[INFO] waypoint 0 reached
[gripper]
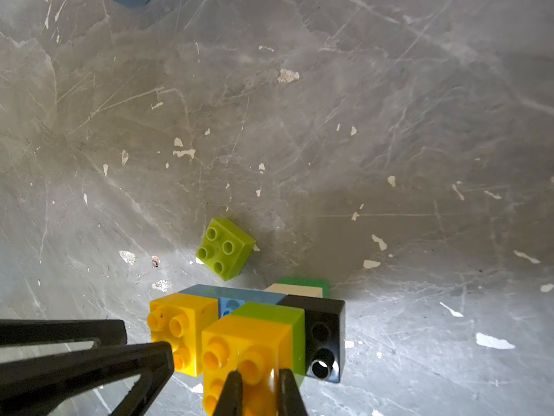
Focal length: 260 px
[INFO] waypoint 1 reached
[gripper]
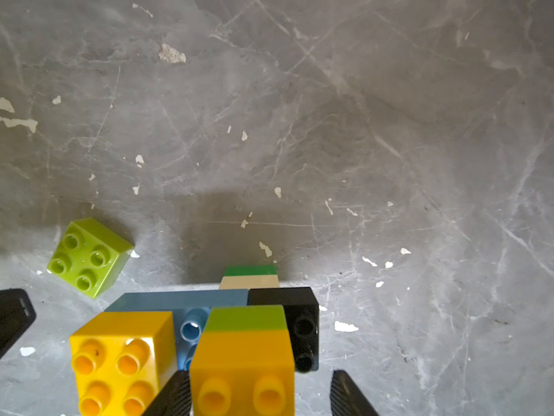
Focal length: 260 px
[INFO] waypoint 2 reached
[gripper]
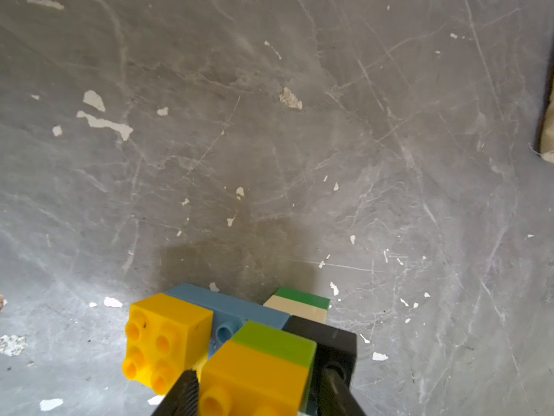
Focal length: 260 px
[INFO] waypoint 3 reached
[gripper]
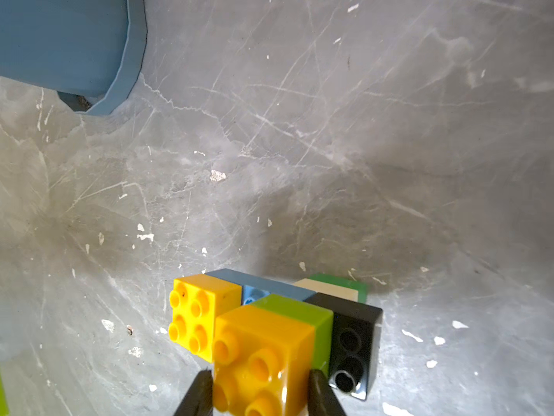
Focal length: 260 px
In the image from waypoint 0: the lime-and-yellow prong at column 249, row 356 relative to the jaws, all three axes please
0.003 meters left, then 0.018 meters up, then 0.004 meters back
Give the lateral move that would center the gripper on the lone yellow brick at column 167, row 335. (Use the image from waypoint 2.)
0.037 meters left
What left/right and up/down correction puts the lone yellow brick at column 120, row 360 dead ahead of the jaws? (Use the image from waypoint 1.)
0.050 meters left, then 0.008 meters up
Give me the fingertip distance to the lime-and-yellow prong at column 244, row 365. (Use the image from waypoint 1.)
about 0.021 meters
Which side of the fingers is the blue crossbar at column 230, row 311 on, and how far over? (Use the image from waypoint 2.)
0.013 meters left
